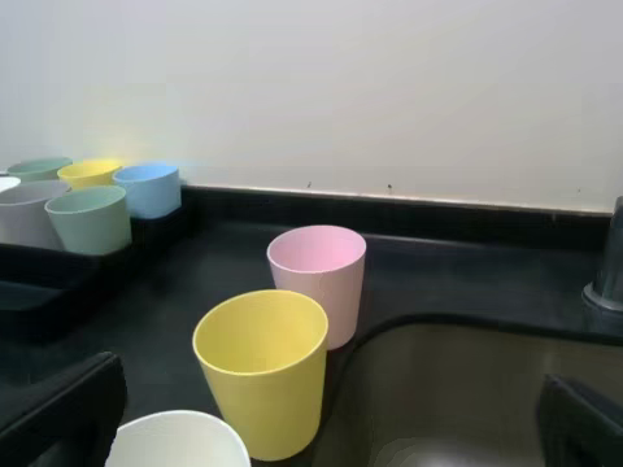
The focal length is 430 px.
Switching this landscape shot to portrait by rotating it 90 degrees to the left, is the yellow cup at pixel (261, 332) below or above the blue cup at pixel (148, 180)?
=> above
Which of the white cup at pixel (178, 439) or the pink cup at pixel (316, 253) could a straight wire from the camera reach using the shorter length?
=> the white cup
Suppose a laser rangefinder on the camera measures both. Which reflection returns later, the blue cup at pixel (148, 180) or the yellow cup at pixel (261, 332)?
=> the blue cup
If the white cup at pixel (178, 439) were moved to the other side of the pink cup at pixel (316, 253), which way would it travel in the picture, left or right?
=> right
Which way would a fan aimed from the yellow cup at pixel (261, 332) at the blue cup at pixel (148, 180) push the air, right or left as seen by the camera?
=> left
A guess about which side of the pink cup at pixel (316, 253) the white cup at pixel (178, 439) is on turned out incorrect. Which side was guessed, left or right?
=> right
